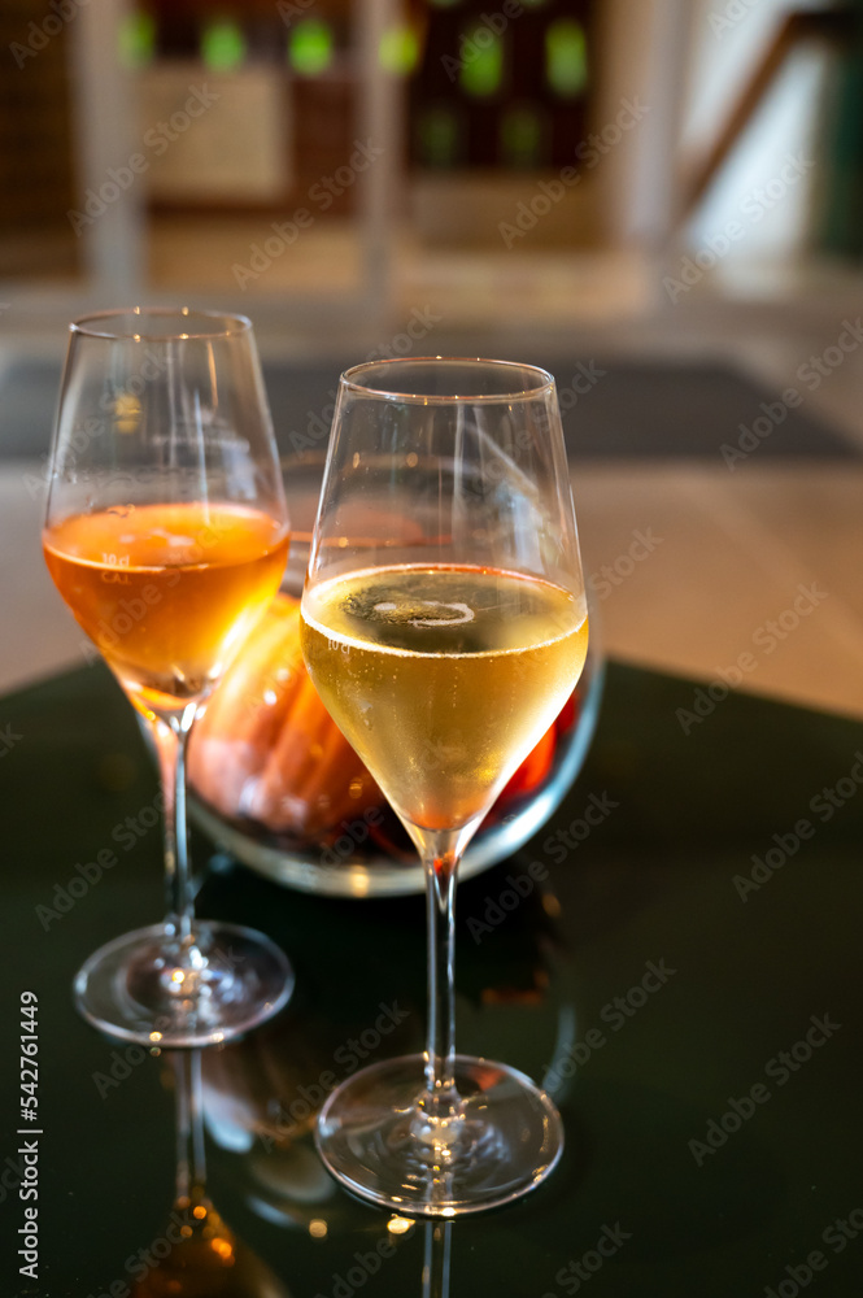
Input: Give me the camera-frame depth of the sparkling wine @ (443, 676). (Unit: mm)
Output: 550 mm.
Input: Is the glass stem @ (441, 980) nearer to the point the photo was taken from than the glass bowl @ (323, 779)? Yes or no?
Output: Yes.
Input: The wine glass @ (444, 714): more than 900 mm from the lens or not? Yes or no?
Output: No.
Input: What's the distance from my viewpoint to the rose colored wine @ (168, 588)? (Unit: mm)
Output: 634 mm.
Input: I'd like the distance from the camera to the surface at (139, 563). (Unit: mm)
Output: 634 mm.
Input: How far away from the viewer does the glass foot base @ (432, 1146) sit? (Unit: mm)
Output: 585 mm.
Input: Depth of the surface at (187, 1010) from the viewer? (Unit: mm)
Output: 644 mm.
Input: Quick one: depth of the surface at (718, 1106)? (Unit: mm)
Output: 592 mm.
